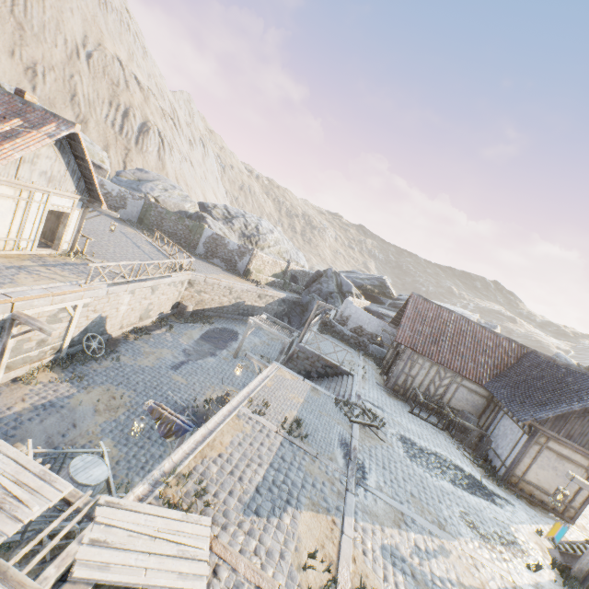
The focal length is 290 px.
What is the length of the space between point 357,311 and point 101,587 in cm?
2233

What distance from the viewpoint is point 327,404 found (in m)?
12.7

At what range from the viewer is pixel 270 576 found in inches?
211

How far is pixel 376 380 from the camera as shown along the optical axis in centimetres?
1883

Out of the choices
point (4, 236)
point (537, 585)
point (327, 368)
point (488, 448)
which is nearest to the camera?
point (537, 585)

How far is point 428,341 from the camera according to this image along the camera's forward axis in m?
17.9

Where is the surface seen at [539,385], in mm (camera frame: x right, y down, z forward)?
(12037, 4449, 14453)

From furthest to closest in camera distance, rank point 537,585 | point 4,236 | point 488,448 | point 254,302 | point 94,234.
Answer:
point 254,302
point 94,234
point 488,448
point 4,236
point 537,585

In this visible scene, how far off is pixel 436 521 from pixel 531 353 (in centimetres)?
1393

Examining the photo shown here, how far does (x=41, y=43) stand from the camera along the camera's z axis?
4597cm

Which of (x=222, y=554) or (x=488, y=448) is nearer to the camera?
(x=222, y=554)

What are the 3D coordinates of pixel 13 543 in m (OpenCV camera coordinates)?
(-6.44, 5.70, 6.74)

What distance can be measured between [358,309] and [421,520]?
17207 millimetres

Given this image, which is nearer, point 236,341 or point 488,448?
point 488,448

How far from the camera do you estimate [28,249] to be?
1315 cm

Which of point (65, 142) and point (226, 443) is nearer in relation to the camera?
point (226, 443)

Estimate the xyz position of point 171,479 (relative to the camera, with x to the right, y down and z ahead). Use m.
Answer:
(-2.61, 3.94, 6.25)

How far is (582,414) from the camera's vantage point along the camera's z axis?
12258 millimetres

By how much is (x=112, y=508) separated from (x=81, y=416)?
7.26 metres

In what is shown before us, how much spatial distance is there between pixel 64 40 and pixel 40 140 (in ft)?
203

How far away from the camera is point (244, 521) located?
6125mm

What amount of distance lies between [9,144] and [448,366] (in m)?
22.2

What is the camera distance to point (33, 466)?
5.04 metres
